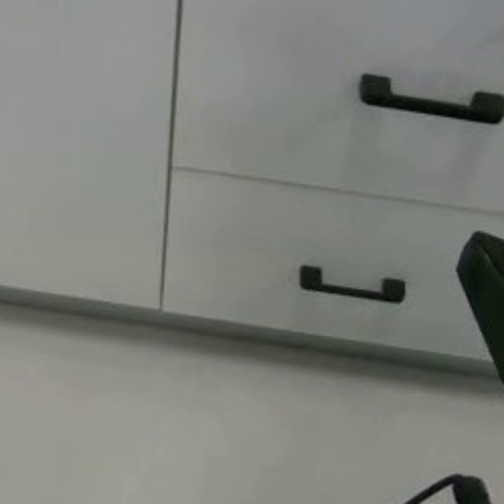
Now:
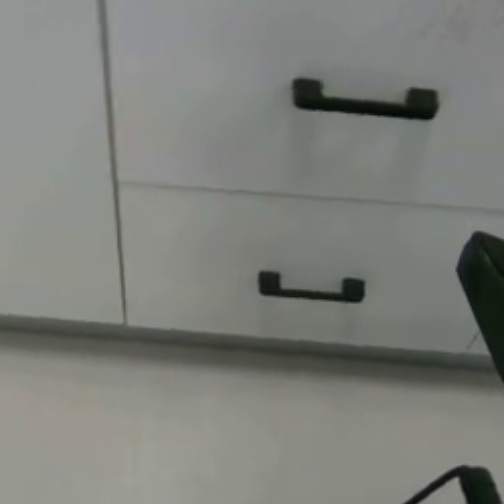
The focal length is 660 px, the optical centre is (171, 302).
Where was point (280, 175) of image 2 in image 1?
[336, 170]
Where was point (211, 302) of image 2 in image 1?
[250, 293]
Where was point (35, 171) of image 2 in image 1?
[91, 148]
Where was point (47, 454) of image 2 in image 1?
[73, 433]
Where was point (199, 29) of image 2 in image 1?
[273, 17]
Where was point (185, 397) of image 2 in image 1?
[212, 387]
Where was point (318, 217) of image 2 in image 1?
[368, 215]
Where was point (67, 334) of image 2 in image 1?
[99, 317]
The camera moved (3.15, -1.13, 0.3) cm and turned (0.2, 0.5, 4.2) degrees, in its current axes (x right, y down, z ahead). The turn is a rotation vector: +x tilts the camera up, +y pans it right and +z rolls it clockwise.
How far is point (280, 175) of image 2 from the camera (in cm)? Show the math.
Match in image 1: (336, 170)
Lens distortion: small
With the camera's turn undone = (336, 170) rotated by (-0.2, -0.5, -4.2) degrees = (320, 161)
Disparity in x = 320 - 280 = 40 px
Pixels from centre = 320 - 171 = 149 px
Depth = (focal length · move right - pixels from centre · move ahead) / disparity = (660 · 3.15 - 149 · 0.3) / 40 = (2079 - 44.7) / 40 = 2034.3 / 40 = 50.9 cm
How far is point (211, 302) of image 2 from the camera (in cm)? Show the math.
Match in image 1: (250, 293)
Lens distortion: small
With the camera's turn undone = (250, 293) rotated by (-0.2, -0.5, -4.2) degrees = (243, 290)
Disparity in x = 243 - 211 = 32 px
Pixels from centre = 243 - 171 = 72 px
Depth = (focal length · move right - pixels from centre · move ahead) / disparity = (660 · 3.15 - 72 · 0.3) / 32 = (2079 - 21.6) / 32 = 2057.4 / 32 = 64.3 cm
